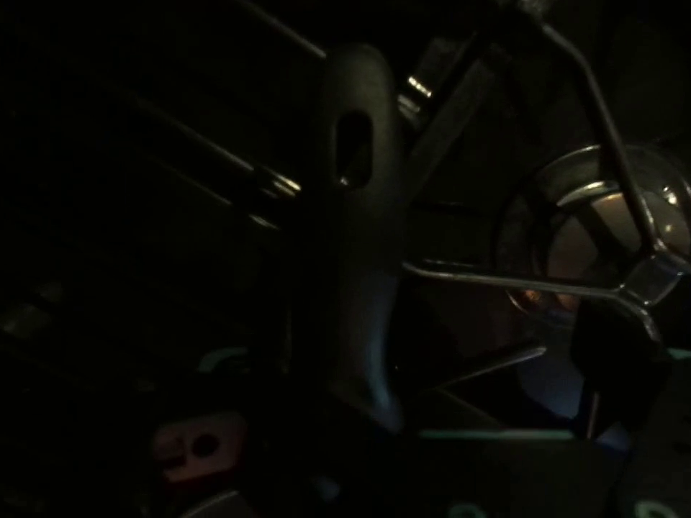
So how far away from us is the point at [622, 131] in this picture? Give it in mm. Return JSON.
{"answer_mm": 250}
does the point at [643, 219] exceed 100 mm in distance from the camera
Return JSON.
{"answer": true}
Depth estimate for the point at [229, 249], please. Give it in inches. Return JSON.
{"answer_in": 10.1}
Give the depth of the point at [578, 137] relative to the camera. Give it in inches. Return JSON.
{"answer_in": 9.5}
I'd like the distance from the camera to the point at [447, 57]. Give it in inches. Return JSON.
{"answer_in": 8.5}
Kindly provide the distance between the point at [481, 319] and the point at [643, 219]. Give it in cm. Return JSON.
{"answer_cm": 9.5}
